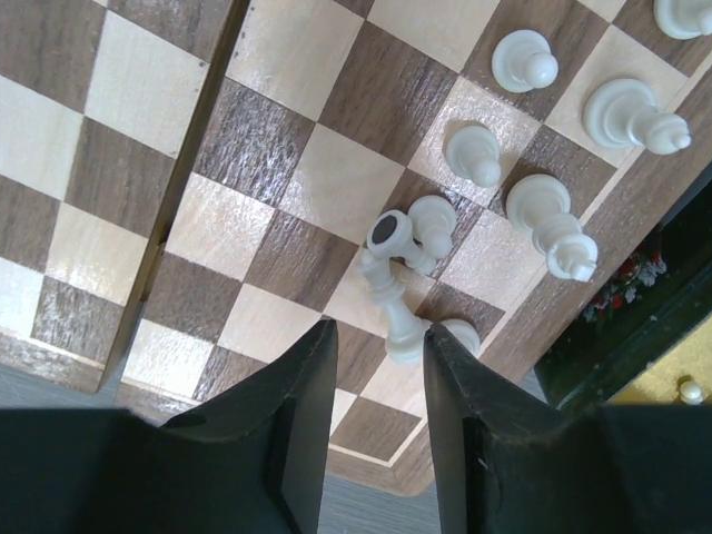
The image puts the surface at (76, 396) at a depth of 0.236 m.
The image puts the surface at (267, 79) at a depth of 0.136 m.
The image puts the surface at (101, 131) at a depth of 0.146 m.
